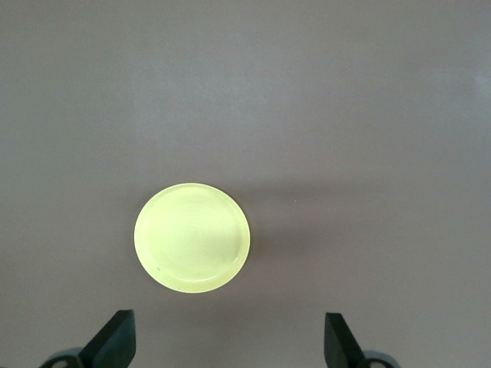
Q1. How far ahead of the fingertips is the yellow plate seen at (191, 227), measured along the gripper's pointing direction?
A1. 37 centimeters

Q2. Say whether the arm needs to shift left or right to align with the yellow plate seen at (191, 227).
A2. left

